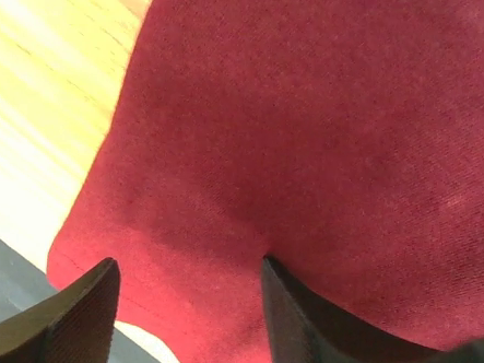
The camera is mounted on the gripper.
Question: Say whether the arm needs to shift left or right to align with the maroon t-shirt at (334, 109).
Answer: Right

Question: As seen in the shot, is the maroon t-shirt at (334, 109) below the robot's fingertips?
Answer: No

